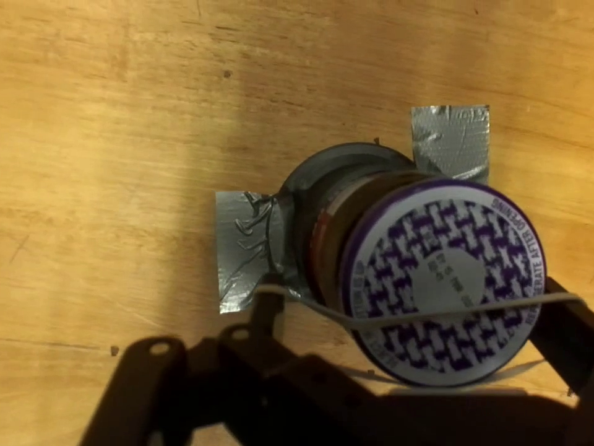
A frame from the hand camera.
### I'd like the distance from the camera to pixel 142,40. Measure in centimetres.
25.0 cm

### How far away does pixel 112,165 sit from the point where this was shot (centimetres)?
25.6 cm

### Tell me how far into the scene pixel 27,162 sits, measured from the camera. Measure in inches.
9.9 in

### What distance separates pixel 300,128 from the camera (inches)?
10.3 in

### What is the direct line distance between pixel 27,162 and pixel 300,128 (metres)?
0.149 m

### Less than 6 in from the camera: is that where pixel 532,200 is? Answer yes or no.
no

